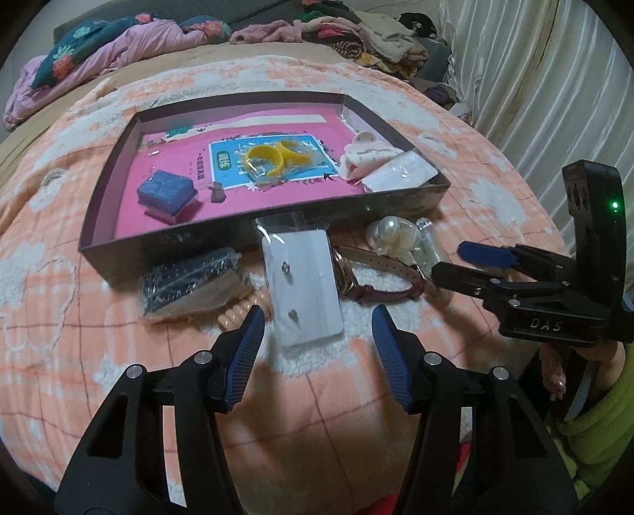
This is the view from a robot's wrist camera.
The camera is separated from the spot at [488, 170] by 34 centimeters.
The depth of the spot at [383, 205] is 18 centimeters.
The spot at [274, 437] is at a depth of 10 centimeters.
